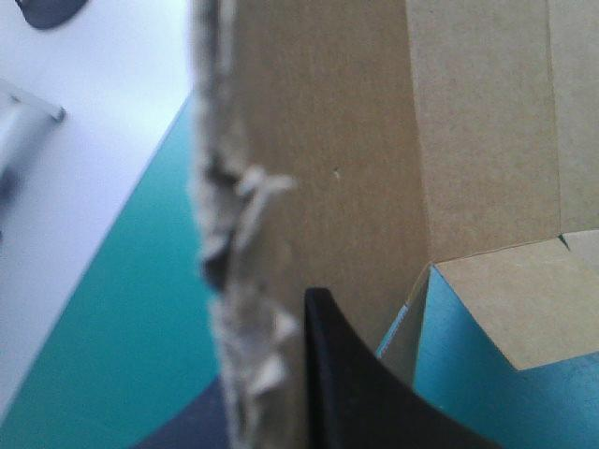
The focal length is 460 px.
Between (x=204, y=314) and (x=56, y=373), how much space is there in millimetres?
220

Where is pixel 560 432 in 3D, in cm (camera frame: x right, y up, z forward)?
(19.7, -17.2, 34.7)

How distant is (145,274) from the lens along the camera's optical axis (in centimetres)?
53.9

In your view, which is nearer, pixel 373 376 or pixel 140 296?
pixel 373 376

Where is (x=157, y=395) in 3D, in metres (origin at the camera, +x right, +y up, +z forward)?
(-0.146, -0.206, 0.494)

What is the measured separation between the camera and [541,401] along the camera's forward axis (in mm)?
358

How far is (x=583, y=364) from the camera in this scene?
35.2cm

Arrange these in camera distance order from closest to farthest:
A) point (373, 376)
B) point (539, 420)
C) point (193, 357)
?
point (373, 376), point (539, 420), point (193, 357)

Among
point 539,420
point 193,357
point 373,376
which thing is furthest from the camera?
point 193,357

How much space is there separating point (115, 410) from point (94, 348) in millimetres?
75

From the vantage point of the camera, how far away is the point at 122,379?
519 millimetres

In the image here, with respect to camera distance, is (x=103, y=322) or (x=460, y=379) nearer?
(x=460, y=379)

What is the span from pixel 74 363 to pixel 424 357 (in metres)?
0.407

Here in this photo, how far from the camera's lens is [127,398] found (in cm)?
51.0

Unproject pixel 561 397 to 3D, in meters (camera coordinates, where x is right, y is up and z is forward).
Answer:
(0.200, -0.148, 0.353)

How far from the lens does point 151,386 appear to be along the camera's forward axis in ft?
1.641

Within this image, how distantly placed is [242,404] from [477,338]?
36.4cm

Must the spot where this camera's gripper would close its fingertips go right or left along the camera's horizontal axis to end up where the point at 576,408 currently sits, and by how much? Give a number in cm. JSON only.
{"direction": "right", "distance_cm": 20.7}

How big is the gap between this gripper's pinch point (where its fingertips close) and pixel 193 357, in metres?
0.404

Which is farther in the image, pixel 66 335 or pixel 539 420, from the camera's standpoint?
pixel 66 335

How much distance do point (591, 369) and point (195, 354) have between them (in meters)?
0.356

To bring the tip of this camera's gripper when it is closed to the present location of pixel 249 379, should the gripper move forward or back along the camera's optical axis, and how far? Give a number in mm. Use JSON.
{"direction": "back", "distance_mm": 43}

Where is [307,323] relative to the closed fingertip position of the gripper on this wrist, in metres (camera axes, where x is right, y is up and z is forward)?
(0.001, 0.005, -0.018)

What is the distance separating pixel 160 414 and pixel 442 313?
30.8cm

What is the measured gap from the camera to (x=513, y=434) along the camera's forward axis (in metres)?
0.359

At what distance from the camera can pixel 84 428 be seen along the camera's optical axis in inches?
20.68

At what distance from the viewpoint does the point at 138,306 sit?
1.747ft
